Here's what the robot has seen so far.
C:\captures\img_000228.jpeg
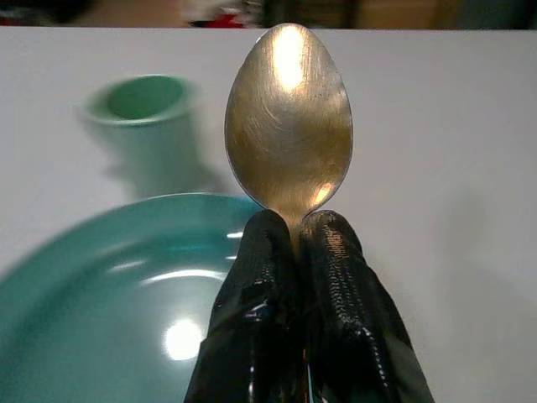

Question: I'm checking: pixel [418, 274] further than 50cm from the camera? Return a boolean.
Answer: false

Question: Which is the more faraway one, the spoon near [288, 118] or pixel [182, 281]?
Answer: pixel [182, 281]

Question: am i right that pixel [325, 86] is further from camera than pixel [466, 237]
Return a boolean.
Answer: false

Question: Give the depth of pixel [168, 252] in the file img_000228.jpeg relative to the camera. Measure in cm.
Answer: Roughly 21.0cm from the viewpoint.

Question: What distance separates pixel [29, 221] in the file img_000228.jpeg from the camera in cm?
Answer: Maybe 26.4cm.

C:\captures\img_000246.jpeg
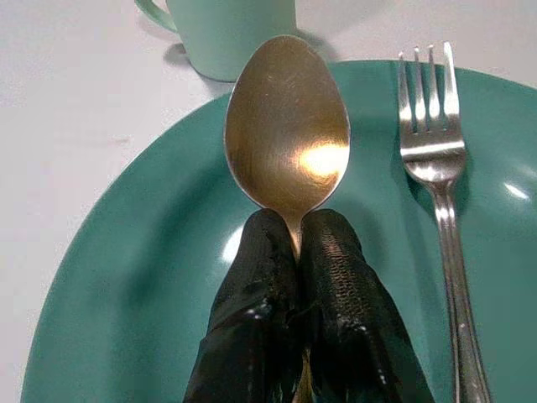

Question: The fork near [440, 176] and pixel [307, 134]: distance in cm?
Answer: 5.4cm

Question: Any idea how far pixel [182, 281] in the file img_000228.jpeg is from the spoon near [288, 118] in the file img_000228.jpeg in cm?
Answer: The distance is about 13.3cm.

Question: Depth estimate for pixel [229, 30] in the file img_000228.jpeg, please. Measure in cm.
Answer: Close to 57.4cm.

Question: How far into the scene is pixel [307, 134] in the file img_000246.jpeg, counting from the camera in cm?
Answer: Estimated at 11.1cm.

